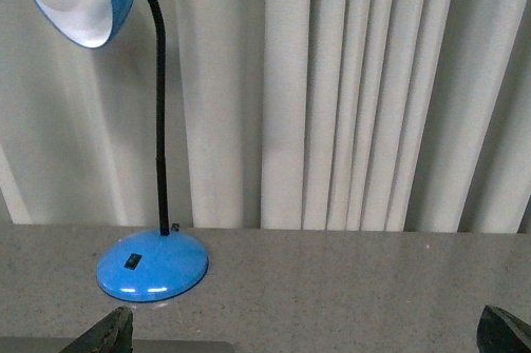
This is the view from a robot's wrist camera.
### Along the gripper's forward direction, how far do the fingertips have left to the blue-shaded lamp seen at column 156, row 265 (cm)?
~34 cm

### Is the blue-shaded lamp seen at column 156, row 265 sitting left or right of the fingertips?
Left

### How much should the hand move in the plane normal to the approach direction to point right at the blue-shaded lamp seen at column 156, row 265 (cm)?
Left: 14 cm, down: 23 cm

